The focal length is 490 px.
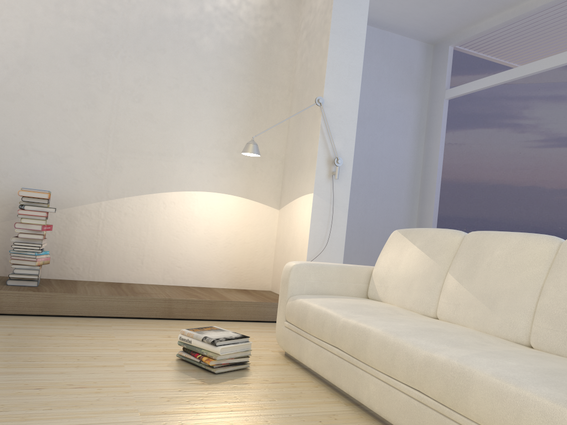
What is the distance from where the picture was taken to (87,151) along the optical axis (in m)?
4.08

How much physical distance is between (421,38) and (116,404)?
248 inches

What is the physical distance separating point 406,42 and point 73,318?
5.54 meters

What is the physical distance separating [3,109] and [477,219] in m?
8.23

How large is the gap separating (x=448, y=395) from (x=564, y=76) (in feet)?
31.6

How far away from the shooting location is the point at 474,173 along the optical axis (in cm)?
956

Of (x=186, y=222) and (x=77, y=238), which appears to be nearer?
(x=77, y=238)

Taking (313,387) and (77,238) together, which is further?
(77,238)

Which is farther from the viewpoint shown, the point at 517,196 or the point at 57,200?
the point at 517,196

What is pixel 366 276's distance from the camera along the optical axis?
10.5ft

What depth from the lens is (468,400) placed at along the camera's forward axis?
1.57m

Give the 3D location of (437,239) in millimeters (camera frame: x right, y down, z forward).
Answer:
(872, 152, 2787)

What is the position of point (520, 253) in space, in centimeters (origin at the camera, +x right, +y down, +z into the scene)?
(108, 19, 224)

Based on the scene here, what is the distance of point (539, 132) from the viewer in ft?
29.9

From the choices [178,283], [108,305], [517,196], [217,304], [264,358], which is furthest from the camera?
[517,196]

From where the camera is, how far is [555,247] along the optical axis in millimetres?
2144

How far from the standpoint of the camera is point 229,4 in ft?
14.9

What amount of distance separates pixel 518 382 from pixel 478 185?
868 cm

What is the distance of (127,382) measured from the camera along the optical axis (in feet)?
7.18

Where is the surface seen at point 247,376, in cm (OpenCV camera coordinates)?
(-18, 82, 247)

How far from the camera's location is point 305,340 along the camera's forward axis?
8.85ft

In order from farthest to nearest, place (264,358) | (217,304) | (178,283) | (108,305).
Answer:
(178,283)
(217,304)
(108,305)
(264,358)

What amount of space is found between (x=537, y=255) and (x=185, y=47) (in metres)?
3.42
